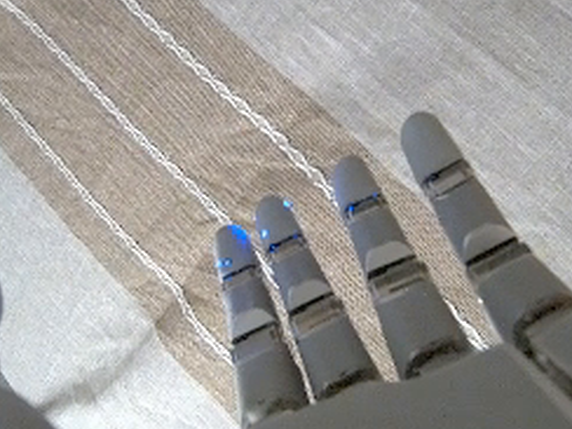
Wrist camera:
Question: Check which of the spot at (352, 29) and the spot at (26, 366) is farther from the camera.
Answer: The spot at (26, 366)

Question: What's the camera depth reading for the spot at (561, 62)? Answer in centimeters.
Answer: About 46.3 centimetres

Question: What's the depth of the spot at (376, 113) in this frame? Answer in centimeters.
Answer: About 52.8 centimetres

